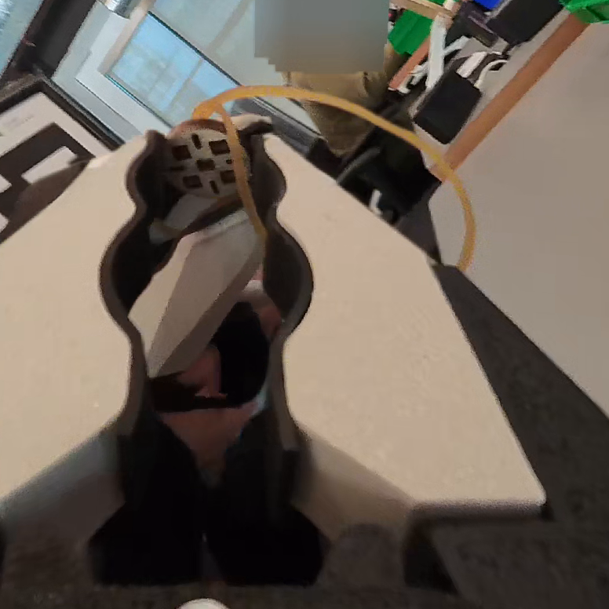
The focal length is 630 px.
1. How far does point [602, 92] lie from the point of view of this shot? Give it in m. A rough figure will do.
0.52 metres.
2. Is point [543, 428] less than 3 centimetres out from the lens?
No.
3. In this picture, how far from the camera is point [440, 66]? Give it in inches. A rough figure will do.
49 inches.
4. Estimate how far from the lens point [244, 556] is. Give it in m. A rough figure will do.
0.26 metres.
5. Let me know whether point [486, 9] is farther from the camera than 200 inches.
No.
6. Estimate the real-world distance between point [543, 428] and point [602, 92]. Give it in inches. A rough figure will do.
20 inches.
